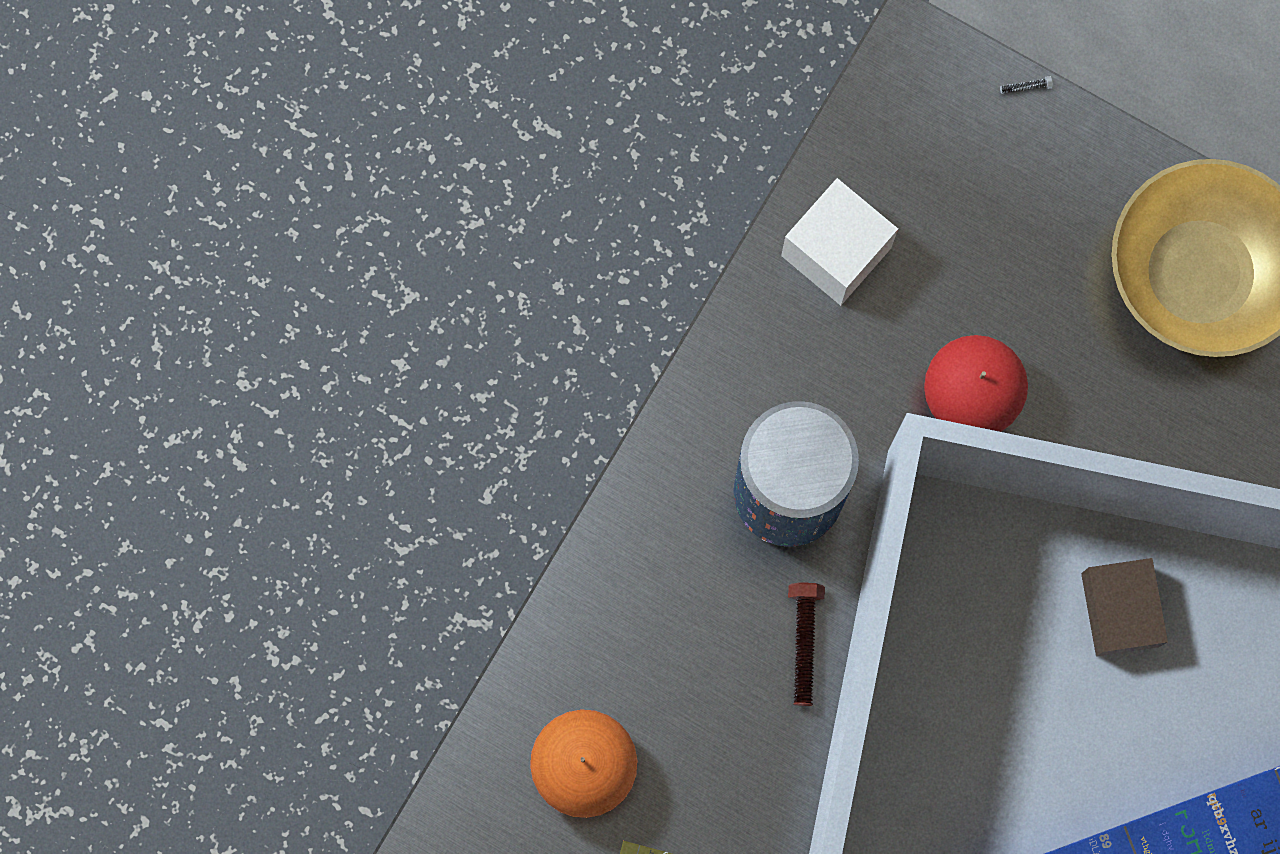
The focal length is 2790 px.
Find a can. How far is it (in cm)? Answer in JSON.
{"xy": [795, 473], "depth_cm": 154.8}
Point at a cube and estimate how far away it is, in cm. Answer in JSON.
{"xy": [839, 241], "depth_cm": 164.9}
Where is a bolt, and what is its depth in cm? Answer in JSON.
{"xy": [1028, 85], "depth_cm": 171.0}
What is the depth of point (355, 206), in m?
2.40
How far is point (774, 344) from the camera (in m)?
1.69
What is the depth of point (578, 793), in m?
1.58
